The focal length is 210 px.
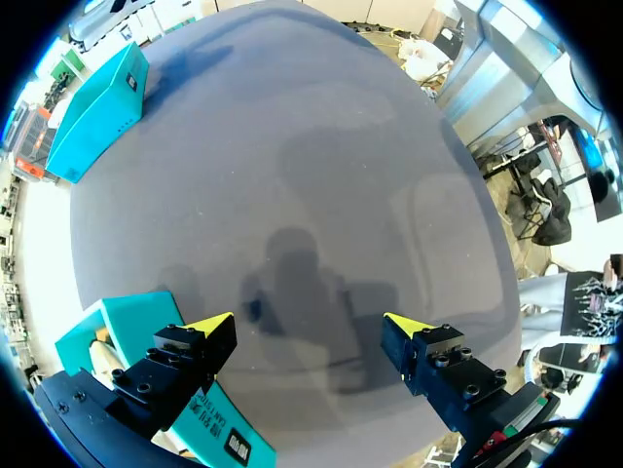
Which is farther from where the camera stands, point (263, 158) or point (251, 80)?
point (251, 80)

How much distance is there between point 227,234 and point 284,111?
0.232m

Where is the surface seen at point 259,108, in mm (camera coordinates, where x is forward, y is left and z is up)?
(312, 92, 234)

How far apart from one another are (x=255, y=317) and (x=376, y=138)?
343 millimetres

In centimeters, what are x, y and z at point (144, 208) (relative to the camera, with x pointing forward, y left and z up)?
(27.5, 29.2, 5.3)

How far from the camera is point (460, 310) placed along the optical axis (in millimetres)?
282

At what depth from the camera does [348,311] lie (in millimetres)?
273

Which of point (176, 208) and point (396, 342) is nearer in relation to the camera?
point (396, 342)

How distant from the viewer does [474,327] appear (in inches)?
11.01

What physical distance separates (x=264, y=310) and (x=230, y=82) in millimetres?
446

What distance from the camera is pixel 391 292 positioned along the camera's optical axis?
28.0 centimetres

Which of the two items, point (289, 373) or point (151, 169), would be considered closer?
point (289, 373)

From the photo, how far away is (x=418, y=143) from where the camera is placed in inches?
12.62

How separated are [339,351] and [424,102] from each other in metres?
0.528

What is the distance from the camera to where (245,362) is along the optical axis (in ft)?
0.830

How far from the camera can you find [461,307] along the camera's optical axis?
283mm

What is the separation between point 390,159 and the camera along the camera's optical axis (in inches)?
12.22

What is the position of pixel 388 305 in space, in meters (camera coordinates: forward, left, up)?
(0.277, -0.116, -0.099)

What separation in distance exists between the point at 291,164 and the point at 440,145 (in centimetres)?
30.2

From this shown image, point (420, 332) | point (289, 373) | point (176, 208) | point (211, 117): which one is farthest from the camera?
point (211, 117)

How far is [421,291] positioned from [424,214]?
0.409ft

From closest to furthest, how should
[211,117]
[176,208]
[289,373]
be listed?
[289,373] < [176,208] < [211,117]

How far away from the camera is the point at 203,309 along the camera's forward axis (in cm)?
26.0
